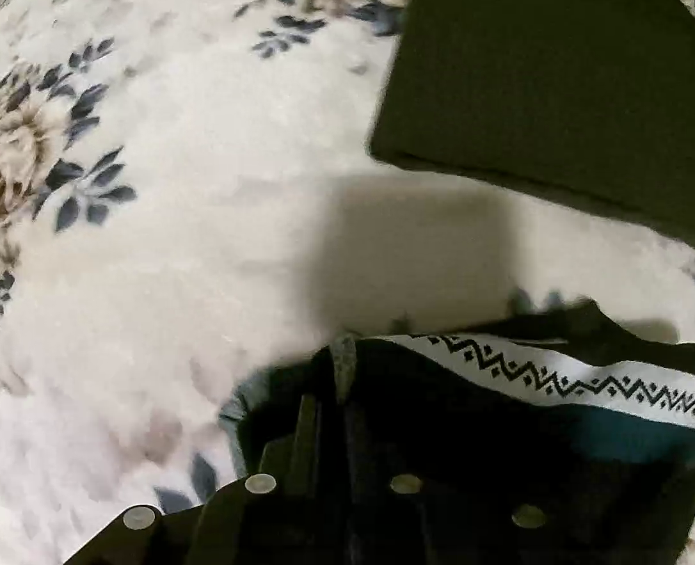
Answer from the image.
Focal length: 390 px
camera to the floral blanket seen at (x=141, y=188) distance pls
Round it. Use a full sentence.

Looking through the camera, the floral blanket seen at (x=141, y=188) is about 14 cm away.

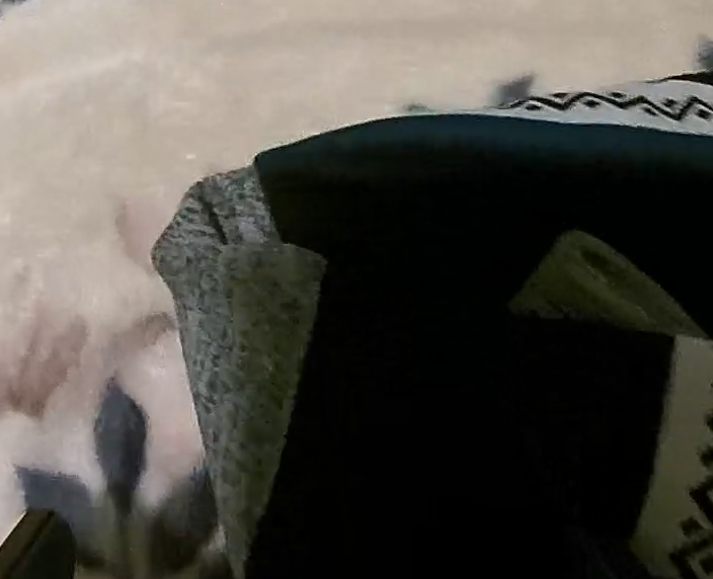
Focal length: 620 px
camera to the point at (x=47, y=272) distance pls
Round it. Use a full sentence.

Looking through the camera, the point at (x=47, y=272) is about 15 cm away.

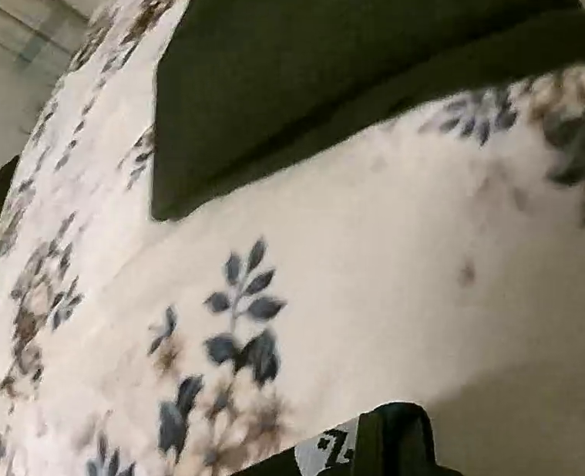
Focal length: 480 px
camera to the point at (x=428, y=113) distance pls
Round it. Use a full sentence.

Looking through the camera, the point at (x=428, y=113) is about 24 cm away.

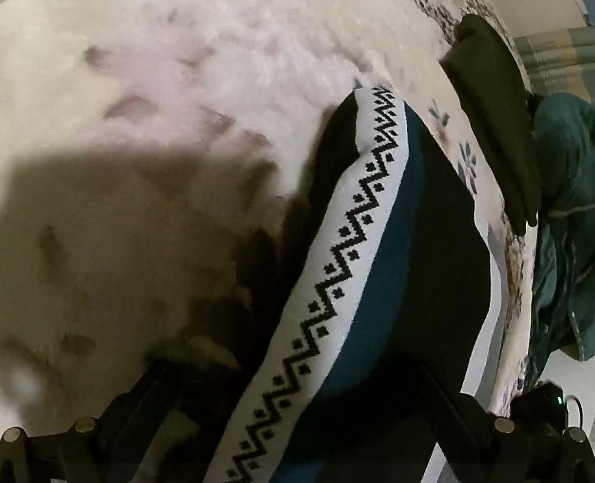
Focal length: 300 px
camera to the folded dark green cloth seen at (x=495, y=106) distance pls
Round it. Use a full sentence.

Looking through the camera, the folded dark green cloth seen at (x=495, y=106) is about 31 cm away.

